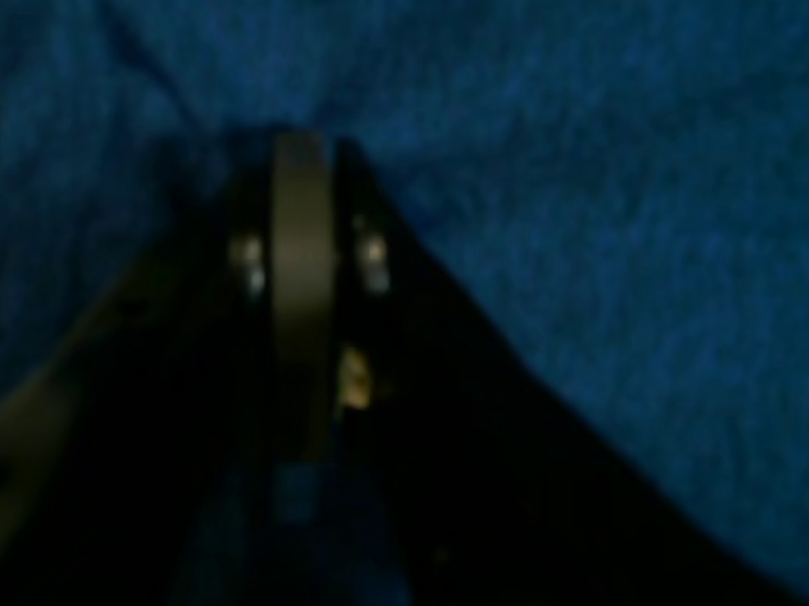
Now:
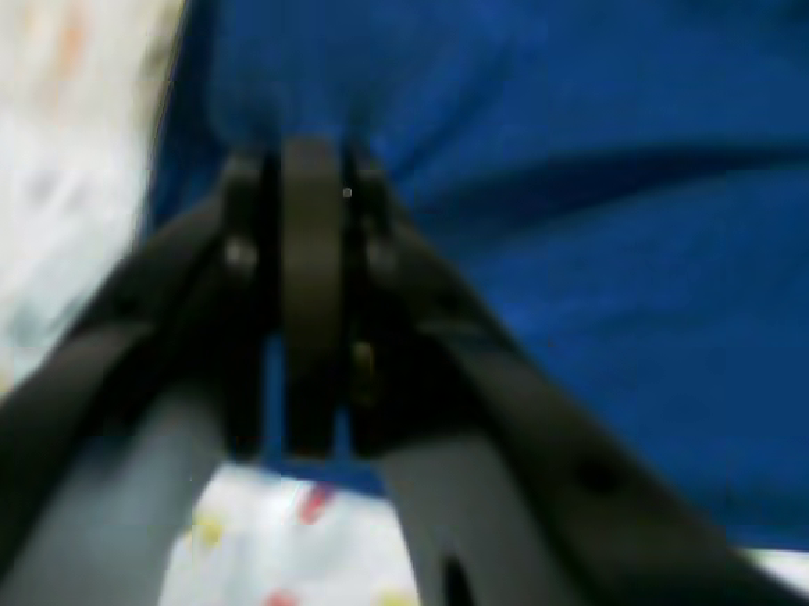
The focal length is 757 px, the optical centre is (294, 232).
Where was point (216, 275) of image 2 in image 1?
on the gripper
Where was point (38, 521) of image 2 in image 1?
on the gripper
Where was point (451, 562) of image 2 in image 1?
on the gripper
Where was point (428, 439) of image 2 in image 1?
on the gripper
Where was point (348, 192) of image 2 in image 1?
on the gripper
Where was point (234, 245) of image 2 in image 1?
on the gripper
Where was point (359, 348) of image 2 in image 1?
on the gripper
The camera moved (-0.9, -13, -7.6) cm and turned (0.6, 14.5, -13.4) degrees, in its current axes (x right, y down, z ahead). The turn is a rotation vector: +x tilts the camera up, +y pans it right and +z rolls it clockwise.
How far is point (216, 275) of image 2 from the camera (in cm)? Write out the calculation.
Match in image 1: it moves with the camera, so can't triangulate
Estimated depth ≈ 9.2 cm
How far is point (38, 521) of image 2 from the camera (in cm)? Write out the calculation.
Match in image 1: it moves with the camera, so can't triangulate
Estimated depth ≈ 5.8 cm
